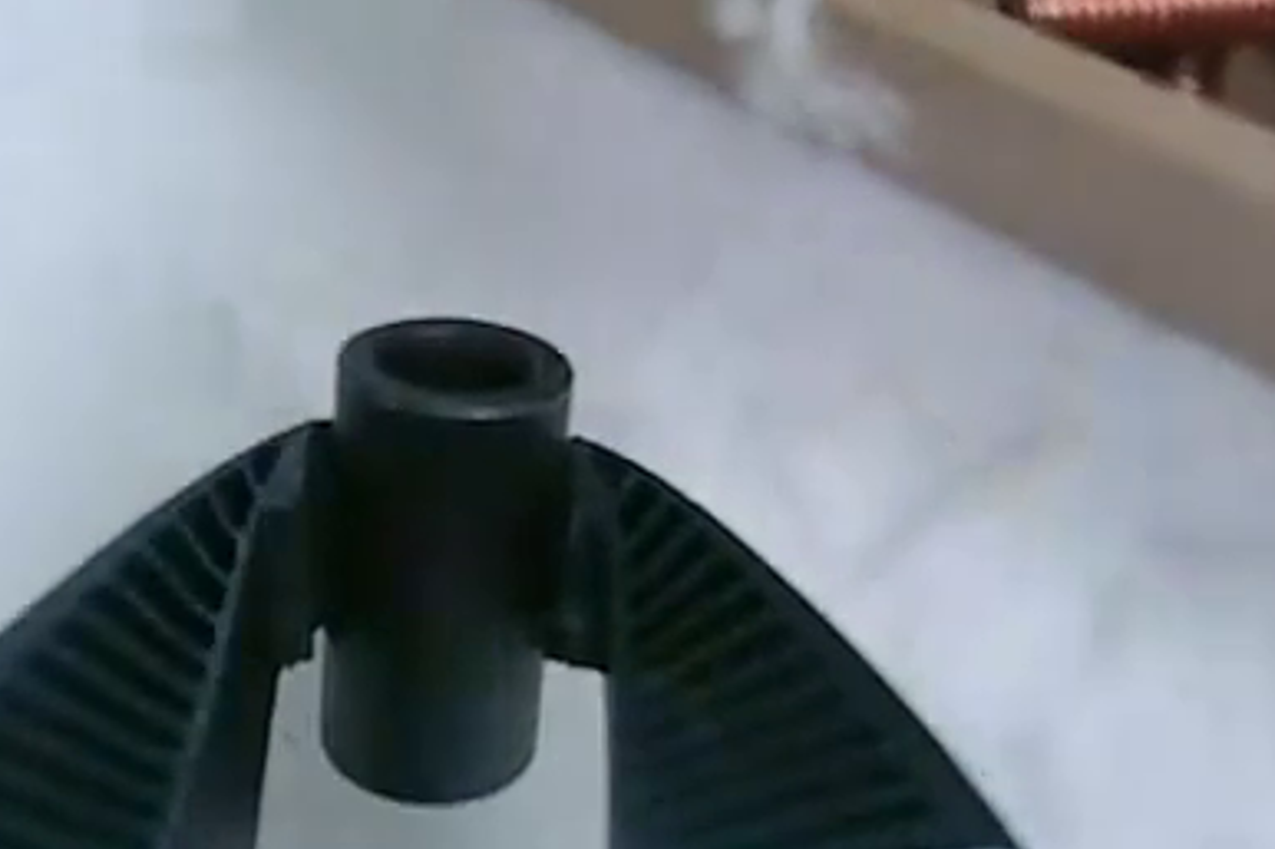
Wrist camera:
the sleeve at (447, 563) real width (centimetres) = 1.8
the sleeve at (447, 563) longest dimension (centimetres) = 4.0
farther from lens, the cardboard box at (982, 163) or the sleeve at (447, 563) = cardboard box
